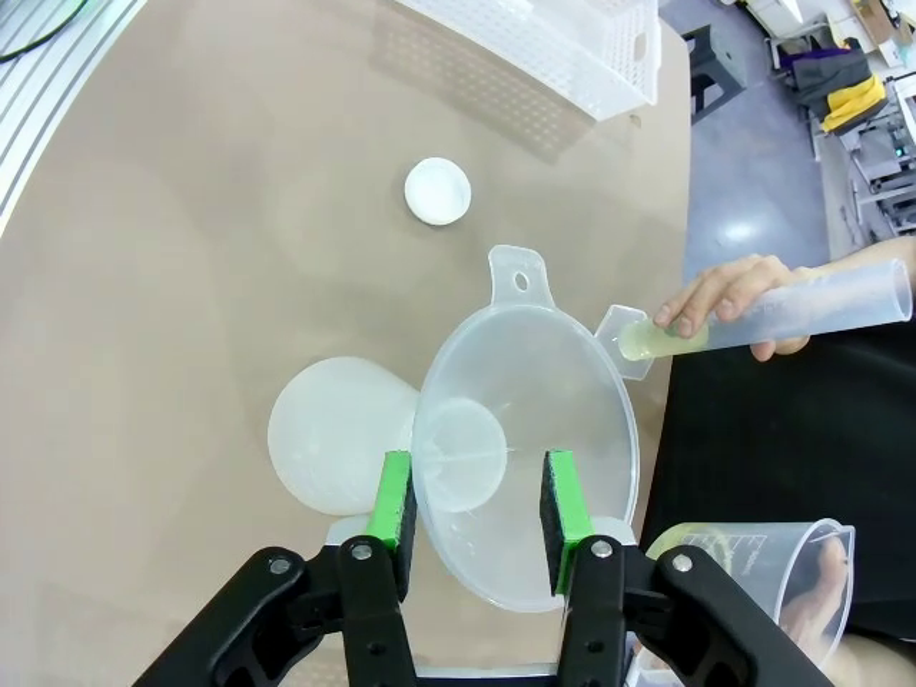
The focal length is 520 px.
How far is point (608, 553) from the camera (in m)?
0.105
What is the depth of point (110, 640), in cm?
24.7
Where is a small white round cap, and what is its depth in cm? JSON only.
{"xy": [437, 191], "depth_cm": 39.3}
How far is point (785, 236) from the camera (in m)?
2.503
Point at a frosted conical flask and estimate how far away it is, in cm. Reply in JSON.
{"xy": [337, 437], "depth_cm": 34.3}
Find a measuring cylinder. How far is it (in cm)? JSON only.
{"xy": [802, 307], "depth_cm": 29.5}
